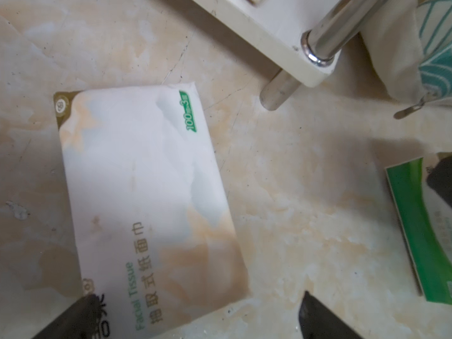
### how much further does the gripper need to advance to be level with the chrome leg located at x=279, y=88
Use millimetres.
153

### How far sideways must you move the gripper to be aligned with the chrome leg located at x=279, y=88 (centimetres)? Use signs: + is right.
7.9

